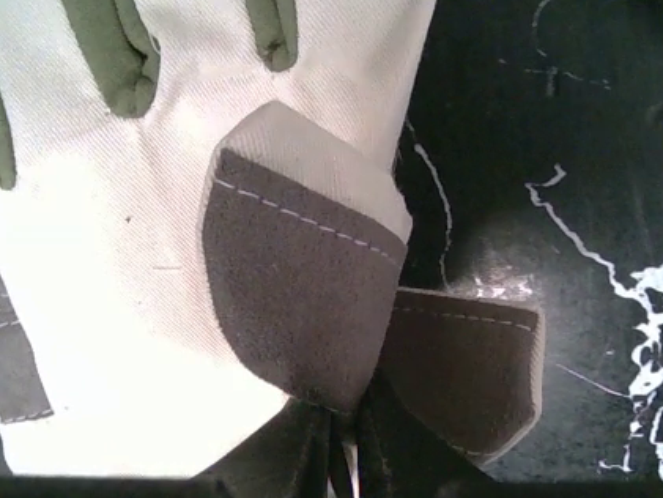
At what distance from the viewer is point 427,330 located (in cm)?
13.0

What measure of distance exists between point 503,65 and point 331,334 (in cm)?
9.1

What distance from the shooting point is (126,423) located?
17.5 cm

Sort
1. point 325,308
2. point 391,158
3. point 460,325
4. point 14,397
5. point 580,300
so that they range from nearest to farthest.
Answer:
point 325,308, point 460,325, point 391,158, point 580,300, point 14,397

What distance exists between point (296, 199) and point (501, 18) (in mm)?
88

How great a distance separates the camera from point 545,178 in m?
0.164

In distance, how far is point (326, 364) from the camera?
0.346 feet

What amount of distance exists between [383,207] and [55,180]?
8.4cm

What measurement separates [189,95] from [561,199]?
0.323 feet

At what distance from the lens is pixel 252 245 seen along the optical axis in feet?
0.319

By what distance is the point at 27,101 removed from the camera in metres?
0.139

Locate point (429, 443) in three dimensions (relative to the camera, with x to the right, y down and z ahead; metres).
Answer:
(0.015, 0.029, 0.090)

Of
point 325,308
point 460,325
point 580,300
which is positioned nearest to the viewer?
point 325,308

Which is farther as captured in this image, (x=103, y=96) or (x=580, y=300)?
(x=580, y=300)

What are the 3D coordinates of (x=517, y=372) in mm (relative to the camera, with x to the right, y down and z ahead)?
(39, 26, 126)

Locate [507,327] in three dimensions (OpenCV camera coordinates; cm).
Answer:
(3.7, 1.6, 12.6)

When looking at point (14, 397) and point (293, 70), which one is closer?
point (293, 70)

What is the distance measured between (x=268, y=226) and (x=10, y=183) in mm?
83

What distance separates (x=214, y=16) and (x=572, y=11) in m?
0.085

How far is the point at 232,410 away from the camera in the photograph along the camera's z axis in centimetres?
16.7

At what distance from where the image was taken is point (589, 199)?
164 millimetres

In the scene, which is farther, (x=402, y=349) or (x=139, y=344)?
(x=139, y=344)

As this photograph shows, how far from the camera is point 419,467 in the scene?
0.081m
